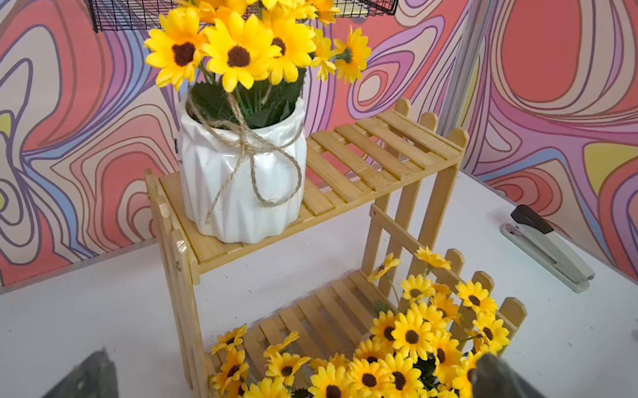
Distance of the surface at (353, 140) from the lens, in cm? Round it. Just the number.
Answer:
37
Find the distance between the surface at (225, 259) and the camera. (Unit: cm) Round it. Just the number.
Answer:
25
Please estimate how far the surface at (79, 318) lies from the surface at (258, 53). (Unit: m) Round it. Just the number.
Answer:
0.50
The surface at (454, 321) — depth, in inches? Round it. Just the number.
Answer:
16
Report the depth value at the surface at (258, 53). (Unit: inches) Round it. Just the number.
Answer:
7
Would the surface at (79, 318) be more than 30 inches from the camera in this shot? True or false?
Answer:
False.
